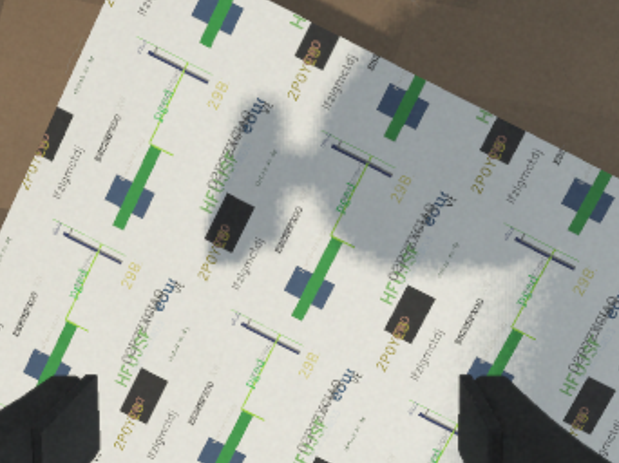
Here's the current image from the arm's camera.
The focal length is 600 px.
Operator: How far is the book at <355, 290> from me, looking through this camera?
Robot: The camera is 0.174 m from the book at <355, 290>.
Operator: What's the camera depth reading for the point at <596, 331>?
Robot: It's roughly 0.171 m from the lens.
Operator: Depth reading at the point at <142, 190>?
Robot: About 0.173 m from the camera.
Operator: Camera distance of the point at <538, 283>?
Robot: Approximately 0.170 m.
